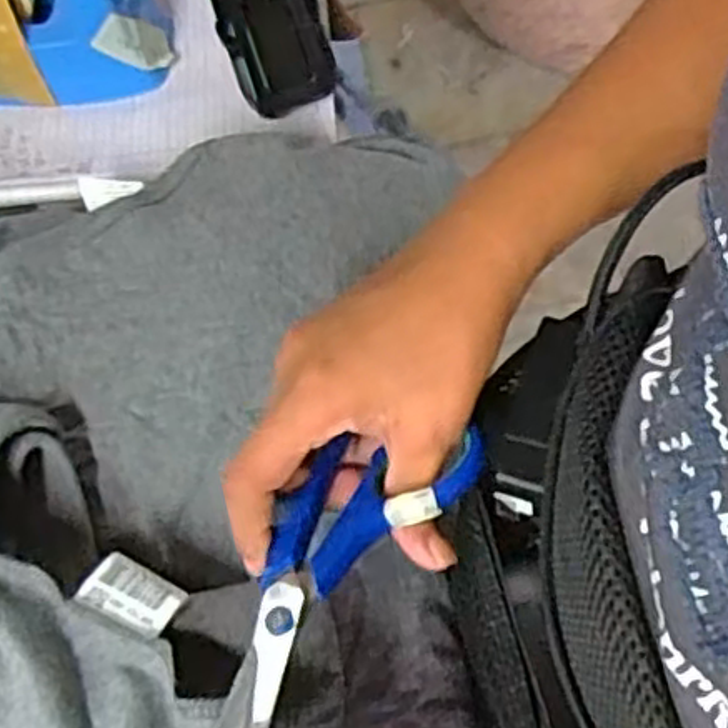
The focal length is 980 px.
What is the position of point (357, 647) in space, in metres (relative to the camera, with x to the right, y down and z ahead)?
(-0.002, 0.114, 0.398)

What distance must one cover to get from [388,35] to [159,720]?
1.460 meters

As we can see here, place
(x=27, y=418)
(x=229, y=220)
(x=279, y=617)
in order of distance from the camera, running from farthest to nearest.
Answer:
(x=229, y=220) → (x=27, y=418) → (x=279, y=617)

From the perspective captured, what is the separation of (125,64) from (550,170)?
0.296 m

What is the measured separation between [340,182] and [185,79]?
0.147 m

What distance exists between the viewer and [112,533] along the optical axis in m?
0.413

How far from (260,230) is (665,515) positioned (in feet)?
0.796

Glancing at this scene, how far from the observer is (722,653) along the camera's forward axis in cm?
25.6

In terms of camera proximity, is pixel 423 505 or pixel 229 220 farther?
pixel 229 220

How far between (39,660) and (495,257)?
8.32 inches

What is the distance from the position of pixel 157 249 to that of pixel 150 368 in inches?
2.31

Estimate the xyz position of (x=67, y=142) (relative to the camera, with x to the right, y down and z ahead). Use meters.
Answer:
(-0.161, -0.121, 0.558)

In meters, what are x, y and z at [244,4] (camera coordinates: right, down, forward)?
(-0.067, -0.205, 0.570)

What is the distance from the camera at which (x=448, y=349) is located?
13.76 inches

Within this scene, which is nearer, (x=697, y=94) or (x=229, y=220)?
(x=697, y=94)

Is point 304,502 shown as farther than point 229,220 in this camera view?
No

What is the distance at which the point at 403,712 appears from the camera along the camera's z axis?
39.0cm

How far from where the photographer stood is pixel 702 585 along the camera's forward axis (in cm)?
26.4

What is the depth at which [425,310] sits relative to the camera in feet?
1.139

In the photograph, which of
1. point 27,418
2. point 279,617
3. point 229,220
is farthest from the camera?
point 229,220

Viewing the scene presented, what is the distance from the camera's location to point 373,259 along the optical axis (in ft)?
1.487

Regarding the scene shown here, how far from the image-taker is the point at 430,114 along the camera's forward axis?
155.9 cm

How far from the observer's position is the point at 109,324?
0.445m
